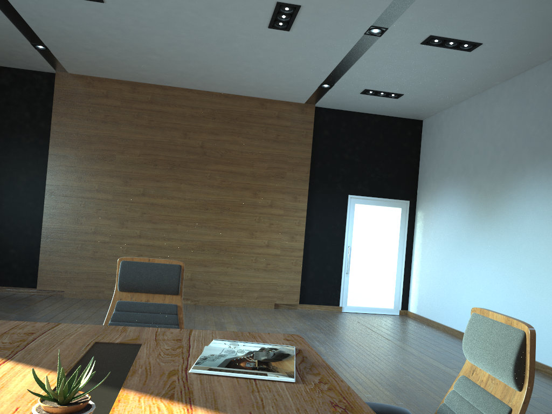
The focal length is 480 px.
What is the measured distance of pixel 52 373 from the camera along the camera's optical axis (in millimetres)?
1613

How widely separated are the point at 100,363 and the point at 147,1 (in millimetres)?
4521

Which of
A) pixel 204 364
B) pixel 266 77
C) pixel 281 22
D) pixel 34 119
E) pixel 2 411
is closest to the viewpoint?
pixel 2 411

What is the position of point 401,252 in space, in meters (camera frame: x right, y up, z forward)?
(2.37, -0.44, 9.00)

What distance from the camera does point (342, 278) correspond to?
8.79 meters

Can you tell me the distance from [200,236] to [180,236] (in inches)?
13.4

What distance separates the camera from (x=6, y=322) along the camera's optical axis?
90.8 inches

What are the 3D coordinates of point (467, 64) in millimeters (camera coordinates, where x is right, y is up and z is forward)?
(2477, 2121, 6172)

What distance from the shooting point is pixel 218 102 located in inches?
328

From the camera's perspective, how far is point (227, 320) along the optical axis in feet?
23.2

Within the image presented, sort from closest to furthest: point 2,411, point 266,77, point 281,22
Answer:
point 2,411
point 281,22
point 266,77

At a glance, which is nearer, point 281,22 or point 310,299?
point 281,22

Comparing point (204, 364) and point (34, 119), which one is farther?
point (34, 119)

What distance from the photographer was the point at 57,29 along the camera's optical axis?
6.11m

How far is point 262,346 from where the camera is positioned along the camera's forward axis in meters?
2.18

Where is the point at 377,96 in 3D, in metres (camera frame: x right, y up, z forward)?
(1.66, 2.17, 7.83)

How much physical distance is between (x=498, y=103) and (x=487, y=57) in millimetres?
1085

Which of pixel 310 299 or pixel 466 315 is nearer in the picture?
pixel 466 315

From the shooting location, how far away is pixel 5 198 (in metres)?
7.87

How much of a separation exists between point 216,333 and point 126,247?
19.9 feet

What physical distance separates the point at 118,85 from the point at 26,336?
6831 mm

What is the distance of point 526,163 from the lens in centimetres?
606

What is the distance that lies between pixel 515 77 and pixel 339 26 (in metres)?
2.73
